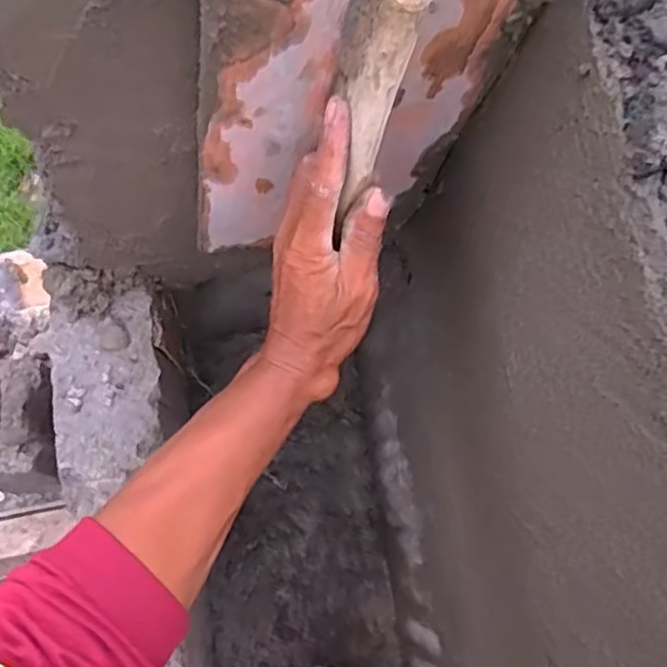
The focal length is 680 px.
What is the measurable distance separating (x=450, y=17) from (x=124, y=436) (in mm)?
396

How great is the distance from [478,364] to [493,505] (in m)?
0.098

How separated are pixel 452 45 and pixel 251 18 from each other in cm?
11.1

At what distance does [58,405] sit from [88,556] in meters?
0.237

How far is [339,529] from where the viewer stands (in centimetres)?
84.9

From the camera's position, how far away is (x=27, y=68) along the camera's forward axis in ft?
1.071

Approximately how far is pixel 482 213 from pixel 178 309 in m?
0.357

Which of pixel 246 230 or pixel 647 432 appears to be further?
pixel 246 230

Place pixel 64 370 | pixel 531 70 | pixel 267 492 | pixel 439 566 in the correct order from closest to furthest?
1. pixel 531 70
2. pixel 64 370
3. pixel 439 566
4. pixel 267 492

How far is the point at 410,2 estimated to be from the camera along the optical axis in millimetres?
283

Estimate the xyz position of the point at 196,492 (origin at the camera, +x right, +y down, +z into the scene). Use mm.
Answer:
(-80, 92, 384)

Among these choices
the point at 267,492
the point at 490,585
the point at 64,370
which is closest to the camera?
the point at 490,585

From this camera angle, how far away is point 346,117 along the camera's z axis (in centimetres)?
35.7

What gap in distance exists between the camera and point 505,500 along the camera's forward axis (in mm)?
460

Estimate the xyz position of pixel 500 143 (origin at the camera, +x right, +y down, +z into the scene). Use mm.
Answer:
(99, -114, 424)

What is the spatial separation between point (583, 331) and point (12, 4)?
30.6 cm

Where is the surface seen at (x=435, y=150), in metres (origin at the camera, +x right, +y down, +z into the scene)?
(0.067, -0.123, 0.470)

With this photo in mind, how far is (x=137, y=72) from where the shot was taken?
34.6cm

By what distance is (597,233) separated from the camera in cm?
32.7

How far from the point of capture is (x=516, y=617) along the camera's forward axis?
45.9 centimetres

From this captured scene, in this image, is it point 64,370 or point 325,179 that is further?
point 64,370

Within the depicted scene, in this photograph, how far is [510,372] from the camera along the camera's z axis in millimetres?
433

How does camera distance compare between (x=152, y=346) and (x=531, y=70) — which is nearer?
(x=531, y=70)
